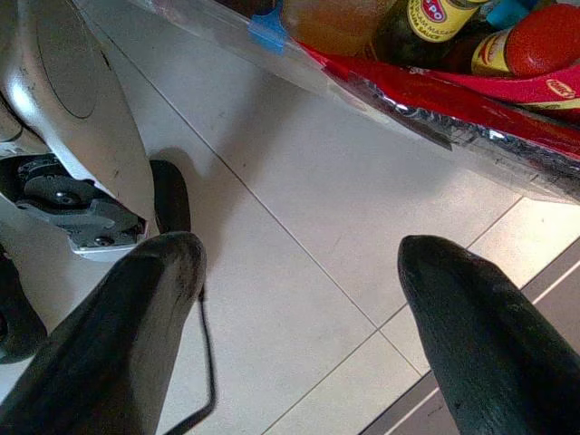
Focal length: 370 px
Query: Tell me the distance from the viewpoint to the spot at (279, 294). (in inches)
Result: 24.4
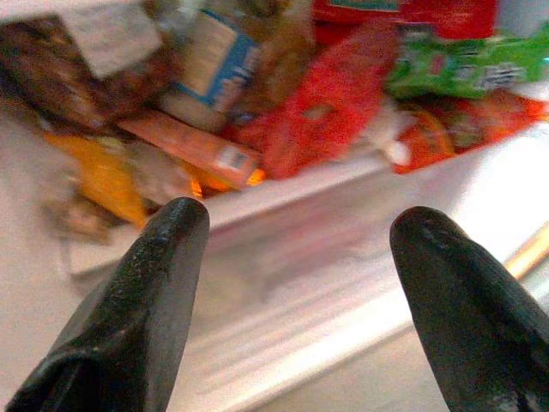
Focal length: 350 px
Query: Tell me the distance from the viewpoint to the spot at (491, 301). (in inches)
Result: 2.4
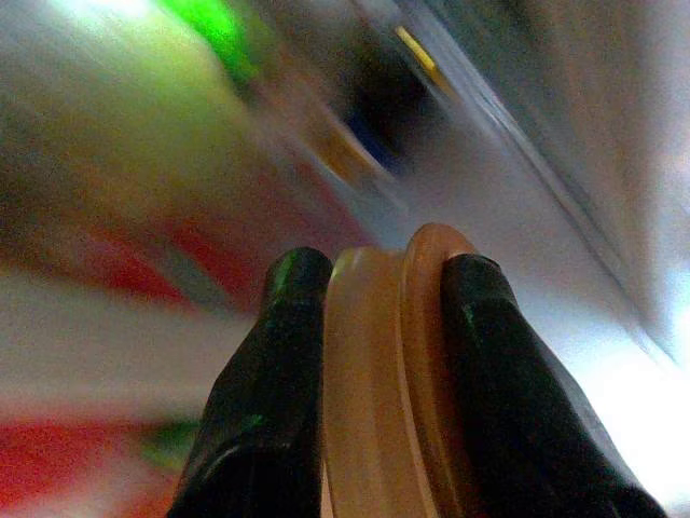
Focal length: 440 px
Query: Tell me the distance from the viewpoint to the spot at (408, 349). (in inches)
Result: 2.9
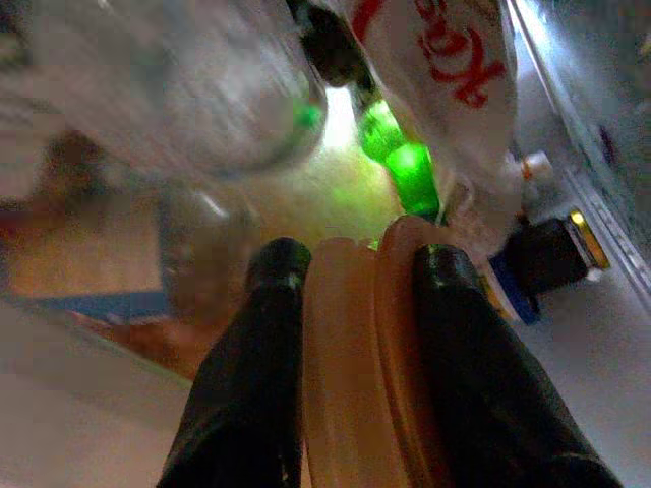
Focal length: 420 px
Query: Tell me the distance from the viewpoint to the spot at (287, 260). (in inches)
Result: 3.3
